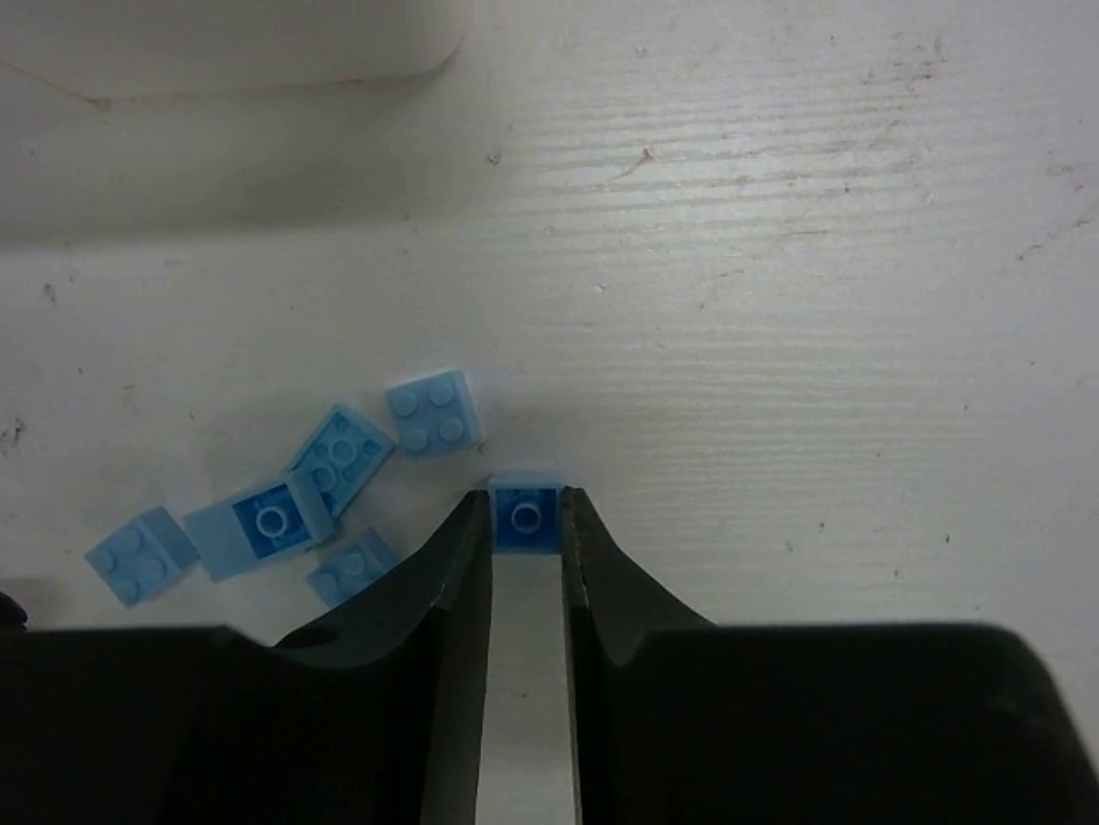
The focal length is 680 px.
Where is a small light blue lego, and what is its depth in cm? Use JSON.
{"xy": [146, 554], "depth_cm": 15.1}
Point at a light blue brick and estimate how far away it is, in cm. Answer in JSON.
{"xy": [361, 562], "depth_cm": 14.8}
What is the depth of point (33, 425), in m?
0.156
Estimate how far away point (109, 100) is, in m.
0.144
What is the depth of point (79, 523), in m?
0.158
